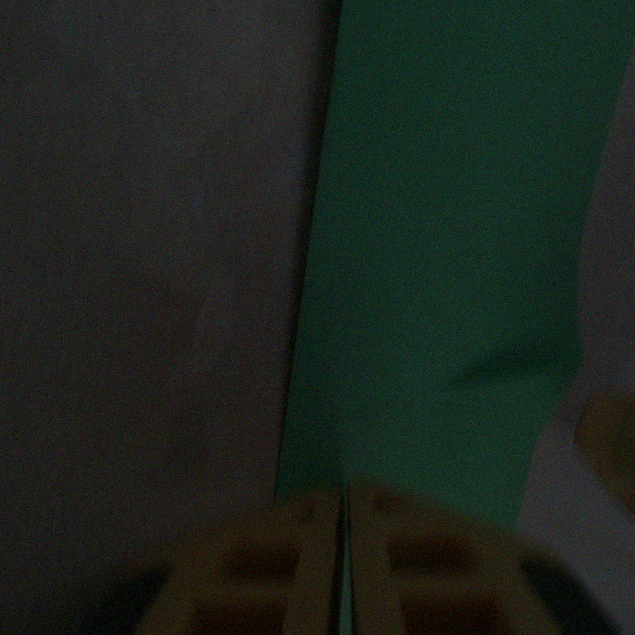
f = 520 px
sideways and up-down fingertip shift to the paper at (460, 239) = 0.9 in right, 1.6 in up
